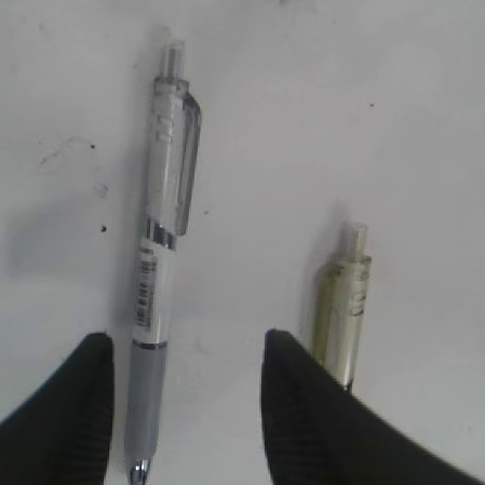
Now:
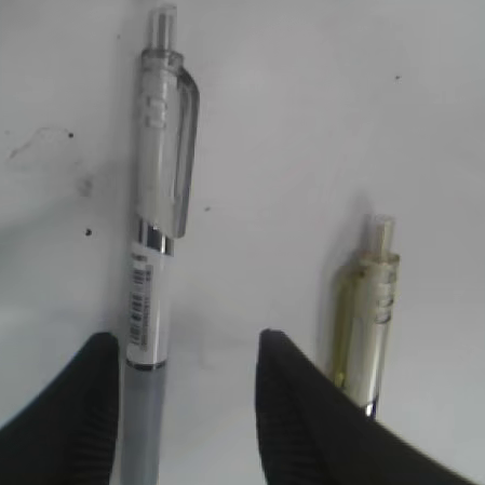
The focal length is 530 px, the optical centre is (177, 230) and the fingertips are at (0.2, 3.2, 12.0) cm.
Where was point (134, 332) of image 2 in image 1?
[140, 315]
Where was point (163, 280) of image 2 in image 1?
[166, 271]
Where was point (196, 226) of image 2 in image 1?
[196, 226]
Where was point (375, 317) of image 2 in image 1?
[350, 310]
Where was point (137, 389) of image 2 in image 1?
[141, 366]
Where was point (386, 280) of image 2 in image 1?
[359, 278]
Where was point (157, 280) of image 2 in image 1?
[161, 271]
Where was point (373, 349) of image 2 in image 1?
[348, 338]
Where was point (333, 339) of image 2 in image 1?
[313, 330]
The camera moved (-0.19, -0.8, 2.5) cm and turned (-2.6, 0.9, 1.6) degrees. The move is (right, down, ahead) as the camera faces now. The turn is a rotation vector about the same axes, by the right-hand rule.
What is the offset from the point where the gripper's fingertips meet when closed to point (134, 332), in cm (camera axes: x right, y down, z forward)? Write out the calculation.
Same point in image 1: (140, 315)
Lens distortion: small
With the camera's turn undone = (140, 315) rotated by (2.6, -0.9, -1.6) degrees = (134, 292)
Disparity in y = 292 - 332 = -40 px
Pixels from centre = 292 - 230 = 62 px
Depth = (focal length * move down - pixels from centre * move ahead) / disparity = (530 * (-0.8) - 62 * 2.5) / (-40) = (-424 - 155) / (-40) = -579 / (-40) = 14.5 cm
Right of the camera = (x - centre x) * depth / focal length = (134 - 177) * 14.5 / 530 = -1.2 cm
Down from the camera = (y - centre y) * depth / focal length = (332 - 230) * 14.5 / 530 = 2.8 cm
From the fingertips = (right, down, depth) - fingertips = (-1.2, 2.8, 14.5) - (0.2, 3.2, 12.0) = (-1.4, -0.4, 2.5) cm
Would the fingertips close on that exact spot? no
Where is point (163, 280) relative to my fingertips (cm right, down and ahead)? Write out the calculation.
Same point in image 1: (166, 271)
Lens distortion: small
With the camera's turn undone = (166, 271) rotated by (2.6, -0.9, -1.6) degrees = (159, 247)
Disparity in y = 247 - 280 = -33 px
Pixels from centre = 247 - 230 = 17 px
Depth = (focal length * move down - pixels from centre * move ahead) / disparity = (530 * (-0.8) - 17 * 2.5) / (-33) = (-424 - 42.5) / (-33) = -466.5 / (-33) = 14.1 cm
Right of the camera = (x - centre x) * depth / focal length = (163 - 177) * 14.1 / 530 = -0.4 cm
Down from the camera = (y - centre y) * depth / focal length = (280 - 230) * 14.1 / 530 = 1.3 cm
From the fingertips = (right, down, depth) - fingertips = (-0.4, 1.3, 14.1) - (0.2, 3.2, 12.0) = (-0.6, -1.9, 2.1) cm
Would the fingertips close on that exact spot? no
